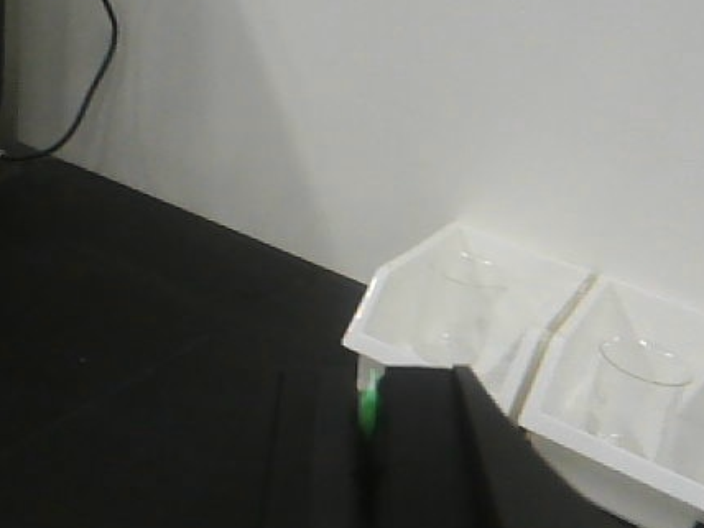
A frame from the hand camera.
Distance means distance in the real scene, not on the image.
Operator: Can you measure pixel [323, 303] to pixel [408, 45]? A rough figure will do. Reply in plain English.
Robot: The direct distance between pixel [323, 303] and pixel [408, 45] works out to 0.29 metres.
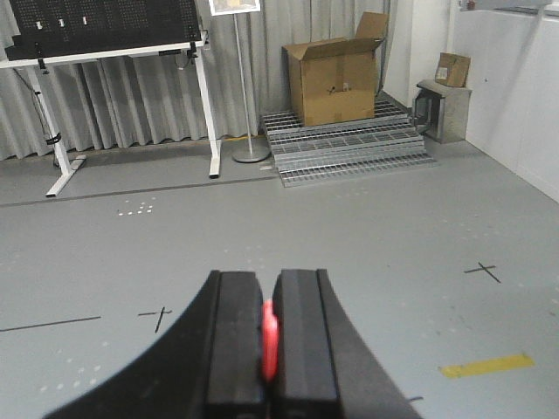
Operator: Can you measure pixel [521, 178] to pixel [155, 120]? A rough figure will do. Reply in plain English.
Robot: The direct distance between pixel [521, 178] and pixel [155, 120] works out to 2.44 metres.
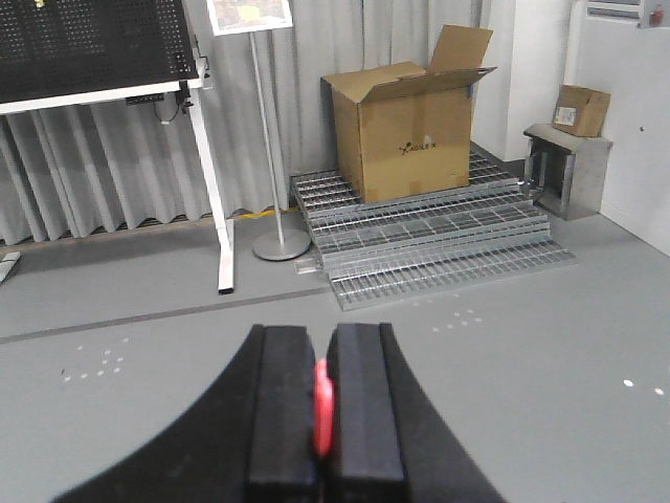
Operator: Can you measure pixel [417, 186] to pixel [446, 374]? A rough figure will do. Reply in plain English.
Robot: The direct distance between pixel [417, 186] and pixel [446, 374] works out to 0.92 metres.
